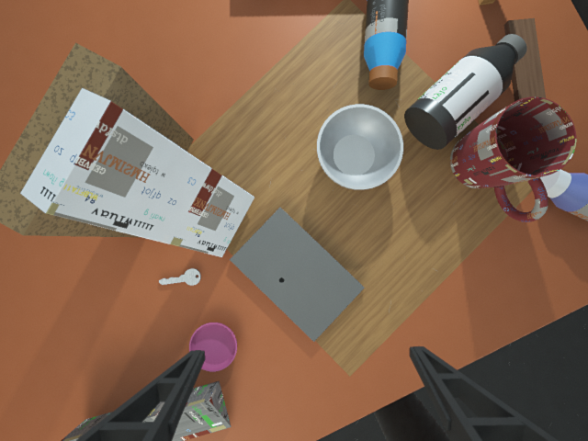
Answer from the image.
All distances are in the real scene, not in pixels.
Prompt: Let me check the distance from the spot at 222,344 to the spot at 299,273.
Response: 5 inches

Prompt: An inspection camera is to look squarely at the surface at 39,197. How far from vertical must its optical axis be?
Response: 23°

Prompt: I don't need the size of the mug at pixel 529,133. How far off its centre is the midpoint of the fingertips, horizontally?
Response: 10 inches

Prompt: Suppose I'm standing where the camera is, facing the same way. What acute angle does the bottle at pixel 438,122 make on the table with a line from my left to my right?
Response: 43°

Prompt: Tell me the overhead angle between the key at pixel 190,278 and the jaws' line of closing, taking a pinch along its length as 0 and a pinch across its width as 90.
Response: 15°

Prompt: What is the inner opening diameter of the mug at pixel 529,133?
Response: 3 inches

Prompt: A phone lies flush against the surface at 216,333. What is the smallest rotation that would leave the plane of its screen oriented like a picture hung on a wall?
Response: 90°

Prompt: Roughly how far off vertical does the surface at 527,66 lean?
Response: 90°

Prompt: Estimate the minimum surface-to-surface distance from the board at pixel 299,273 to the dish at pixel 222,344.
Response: 2 inches

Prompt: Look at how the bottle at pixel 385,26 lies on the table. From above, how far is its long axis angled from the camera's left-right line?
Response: 86°

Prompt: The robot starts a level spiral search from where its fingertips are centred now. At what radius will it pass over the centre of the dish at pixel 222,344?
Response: 5 inches

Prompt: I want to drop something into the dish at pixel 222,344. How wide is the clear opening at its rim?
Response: 2 inches

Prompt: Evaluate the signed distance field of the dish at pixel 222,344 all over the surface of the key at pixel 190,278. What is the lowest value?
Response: 2 inches

